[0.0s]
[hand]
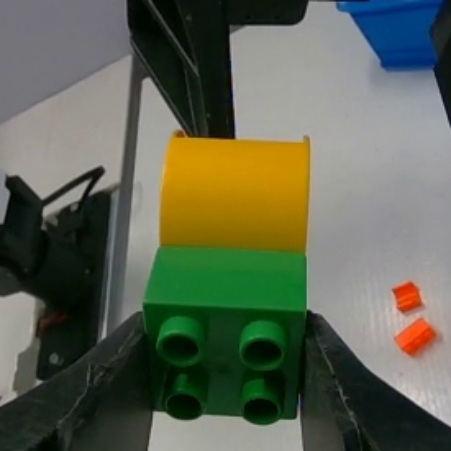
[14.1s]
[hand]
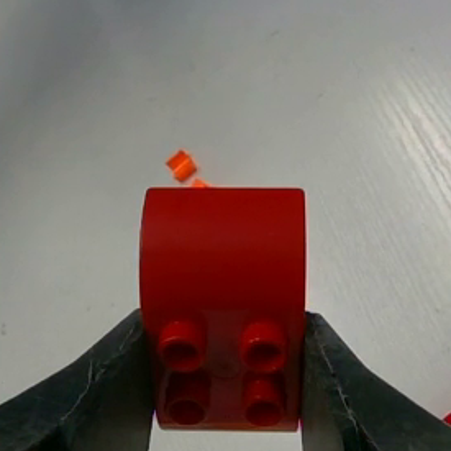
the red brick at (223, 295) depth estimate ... 4.8in
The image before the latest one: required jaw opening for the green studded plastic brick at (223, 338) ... 1.2in
